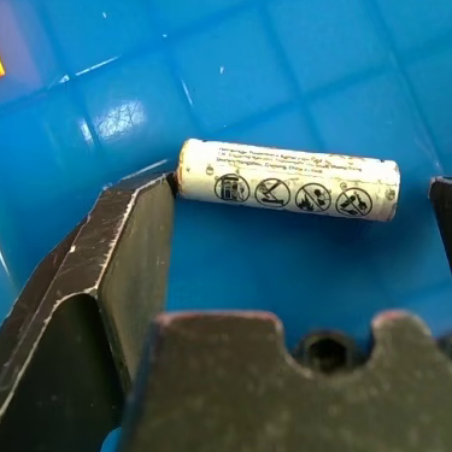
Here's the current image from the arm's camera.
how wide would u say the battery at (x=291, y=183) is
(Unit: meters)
0.012m
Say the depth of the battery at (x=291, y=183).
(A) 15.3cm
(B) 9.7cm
(B)
